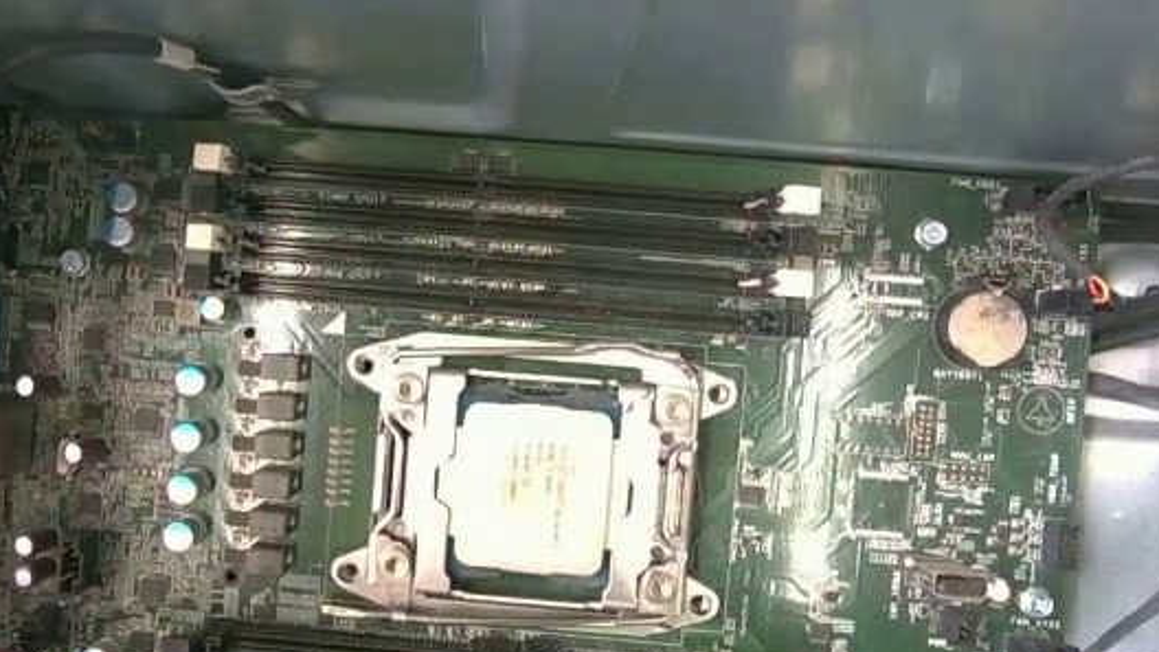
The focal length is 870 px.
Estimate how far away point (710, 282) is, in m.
0.232
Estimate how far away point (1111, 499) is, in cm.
24.5
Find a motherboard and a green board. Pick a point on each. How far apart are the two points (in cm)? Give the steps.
Motherboard: pixel (378, 398), depth ≈ 23.8 cm
Green board: pixel (872, 453), depth ≈ 23.3 cm
Difference across the image ≈ 13.4 cm
Depth difference = 23.8 - 23.3 = 0.5 cm
Distance = √(difference across the image² + depth difference²) = √(13.4² + 0.5²) = 13.4 cm
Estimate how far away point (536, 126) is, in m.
0.226
